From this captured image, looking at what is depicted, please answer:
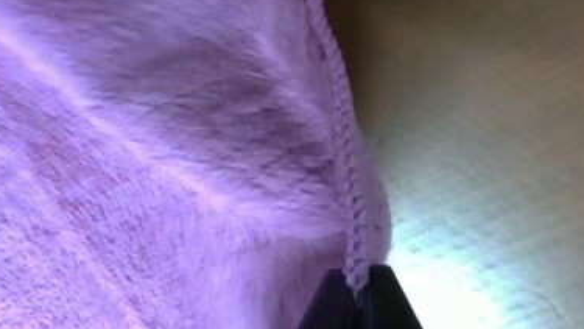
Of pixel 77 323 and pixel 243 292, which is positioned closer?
pixel 243 292

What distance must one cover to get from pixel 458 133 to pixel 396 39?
3.5 centimetres

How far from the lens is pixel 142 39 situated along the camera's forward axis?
158 mm

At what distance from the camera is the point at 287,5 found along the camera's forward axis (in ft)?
0.485

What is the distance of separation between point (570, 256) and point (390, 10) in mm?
97

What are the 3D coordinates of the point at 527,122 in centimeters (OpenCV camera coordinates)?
(7.1, -1.3, 14.6)

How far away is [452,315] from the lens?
6.74 inches

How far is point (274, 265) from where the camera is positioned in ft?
0.527

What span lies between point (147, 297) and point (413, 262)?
0.092m

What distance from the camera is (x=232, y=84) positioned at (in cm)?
15.4

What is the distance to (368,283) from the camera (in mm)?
85

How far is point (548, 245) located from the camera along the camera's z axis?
6.13 inches

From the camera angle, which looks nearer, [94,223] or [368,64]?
[368,64]

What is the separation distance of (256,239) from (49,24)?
9.1 cm

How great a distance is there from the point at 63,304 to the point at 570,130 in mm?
181

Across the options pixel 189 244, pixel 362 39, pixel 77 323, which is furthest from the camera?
pixel 77 323

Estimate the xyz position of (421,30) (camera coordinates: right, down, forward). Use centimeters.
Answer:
(3.9, -4.0, 14.5)

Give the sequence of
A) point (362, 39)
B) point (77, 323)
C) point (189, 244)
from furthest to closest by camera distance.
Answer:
1. point (77, 323)
2. point (189, 244)
3. point (362, 39)

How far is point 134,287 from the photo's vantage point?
183 millimetres

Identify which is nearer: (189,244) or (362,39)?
(362,39)

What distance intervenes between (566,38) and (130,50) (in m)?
0.130

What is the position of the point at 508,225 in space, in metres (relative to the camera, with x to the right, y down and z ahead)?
(0.069, 0.020, 0.157)

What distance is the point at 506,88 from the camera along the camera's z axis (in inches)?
5.67
